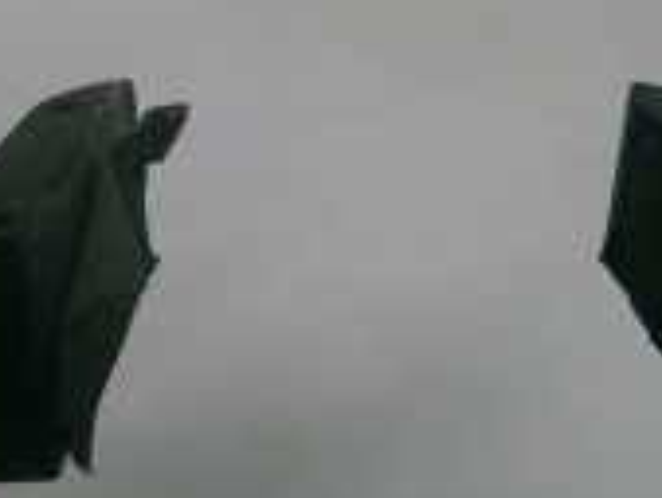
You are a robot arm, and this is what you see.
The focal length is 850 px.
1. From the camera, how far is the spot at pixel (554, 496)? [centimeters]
It's about 14.4 cm away.
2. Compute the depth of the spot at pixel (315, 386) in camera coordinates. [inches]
5.9 in or so.
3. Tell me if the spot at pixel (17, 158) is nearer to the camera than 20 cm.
yes
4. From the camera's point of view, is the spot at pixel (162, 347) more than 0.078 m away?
yes
